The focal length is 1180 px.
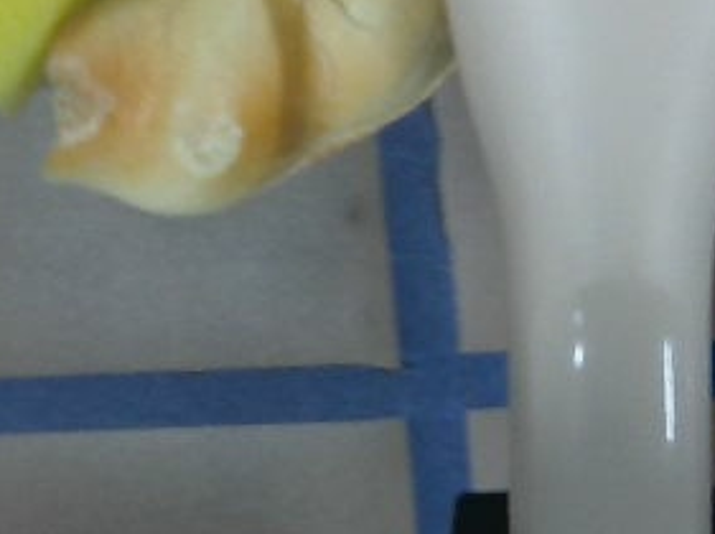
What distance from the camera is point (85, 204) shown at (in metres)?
0.187

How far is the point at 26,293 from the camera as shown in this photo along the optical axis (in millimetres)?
194

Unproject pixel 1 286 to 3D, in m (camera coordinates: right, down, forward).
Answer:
(-0.055, 0.002, 0.194)

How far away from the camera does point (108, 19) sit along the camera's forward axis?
147mm

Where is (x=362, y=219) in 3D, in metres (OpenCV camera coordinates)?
(0.001, -0.007, 0.182)

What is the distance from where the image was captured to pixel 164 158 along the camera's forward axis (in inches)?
5.80

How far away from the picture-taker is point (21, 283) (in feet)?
0.633

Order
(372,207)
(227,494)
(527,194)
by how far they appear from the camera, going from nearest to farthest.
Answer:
(527,194) < (372,207) < (227,494)

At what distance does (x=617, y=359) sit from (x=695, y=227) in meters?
0.017

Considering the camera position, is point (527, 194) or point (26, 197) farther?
point (26, 197)

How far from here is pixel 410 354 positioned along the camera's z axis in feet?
0.618

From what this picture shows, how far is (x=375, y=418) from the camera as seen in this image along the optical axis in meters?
0.193

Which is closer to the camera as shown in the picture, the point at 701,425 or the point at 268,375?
the point at 701,425

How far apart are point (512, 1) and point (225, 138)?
43mm

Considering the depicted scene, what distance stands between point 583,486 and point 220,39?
6.6cm

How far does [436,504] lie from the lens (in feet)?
0.648

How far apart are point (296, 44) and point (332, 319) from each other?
59mm

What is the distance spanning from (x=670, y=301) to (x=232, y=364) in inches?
3.44

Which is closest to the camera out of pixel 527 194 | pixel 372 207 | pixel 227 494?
pixel 527 194

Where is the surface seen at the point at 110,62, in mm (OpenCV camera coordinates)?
(-30, -25, 147)

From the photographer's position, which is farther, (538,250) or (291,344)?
(291,344)

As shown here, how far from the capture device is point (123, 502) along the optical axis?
0.205 meters
